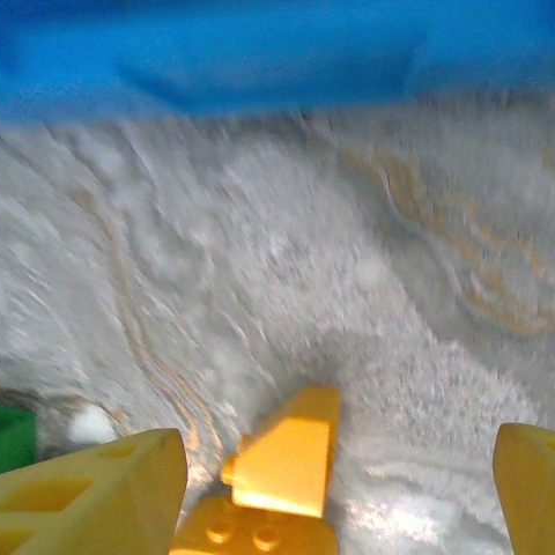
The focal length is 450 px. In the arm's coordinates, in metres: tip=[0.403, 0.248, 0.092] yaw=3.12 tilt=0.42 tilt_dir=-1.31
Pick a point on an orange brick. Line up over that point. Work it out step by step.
Orange brick: at (288, 458)
Spot straight below the gripper: (364, 367)
Error right in the picture ≈ -0.023 m
Error up in the picture ≈ -0.021 m
Picture right, in the arm's axes = (cos(yaw), sin(yaw)) = (cos(3.12), sin(3.12)) = (-1.000, 0.022)
Picture up, in the arm's axes = (-sin(yaw), cos(yaw)) = (-0.022, -1.000)
Move = error right · picture right + error up · picture up = -0.023 · (-1.000, 0.022) + (-0.021) · (-0.022, -1.000) = (0.023, 0.020) m
Target = tip + move = (0.403, 0.248) + (0.023, 0.020) = (0.426, 0.268) m
Length of the move = √(0.023² + 0.020²) = 0.030 m
Already lined up (within 0.02 m)? 0.030 ≥ 0.02, so no
